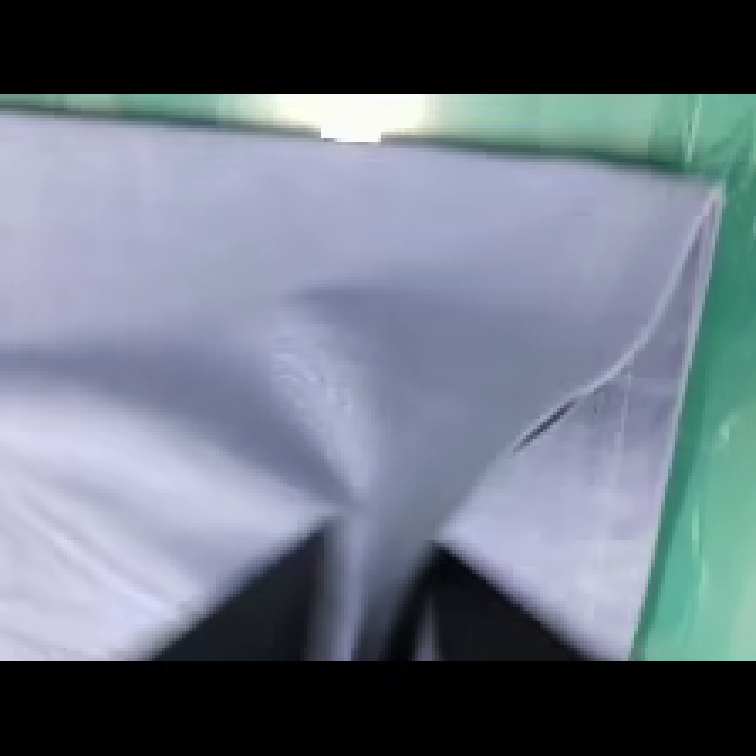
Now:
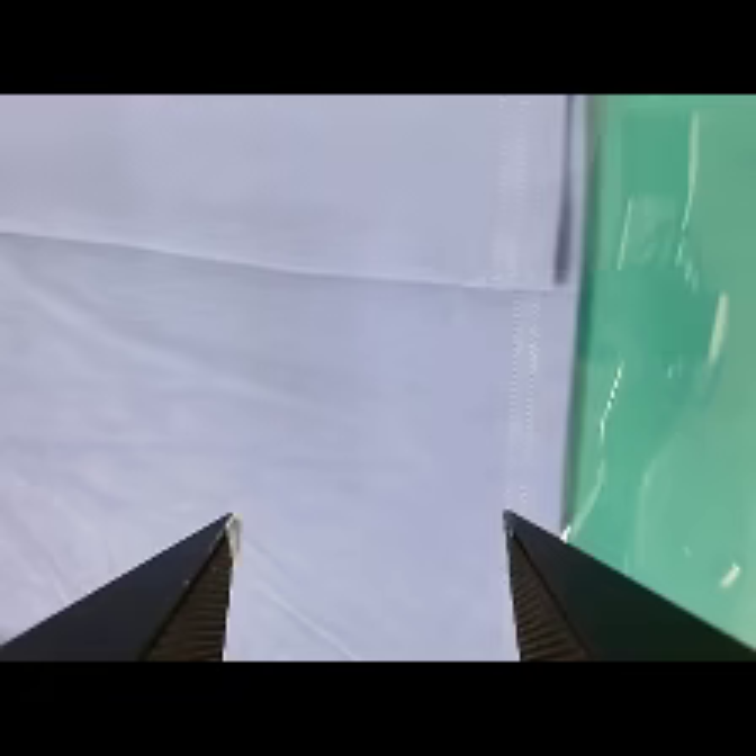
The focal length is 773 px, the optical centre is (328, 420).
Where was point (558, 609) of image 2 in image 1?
on the gripper
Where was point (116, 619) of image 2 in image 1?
on the gripper
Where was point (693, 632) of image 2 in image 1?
on the gripper
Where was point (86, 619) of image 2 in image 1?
on the gripper
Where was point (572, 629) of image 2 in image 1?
on the gripper
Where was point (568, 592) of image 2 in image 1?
on the gripper
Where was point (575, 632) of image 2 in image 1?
on the gripper
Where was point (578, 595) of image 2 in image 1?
on the gripper
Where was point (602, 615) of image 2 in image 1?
on the gripper
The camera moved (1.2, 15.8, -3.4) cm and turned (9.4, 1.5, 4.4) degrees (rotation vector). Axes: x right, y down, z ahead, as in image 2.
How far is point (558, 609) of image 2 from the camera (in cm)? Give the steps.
In image 1: it moves with the camera, so can't triangulate
Depth ~ 13.0 cm
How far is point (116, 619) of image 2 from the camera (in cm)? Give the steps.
In image 1: it moves with the camera, so can't triangulate
Depth ~ 11.7 cm
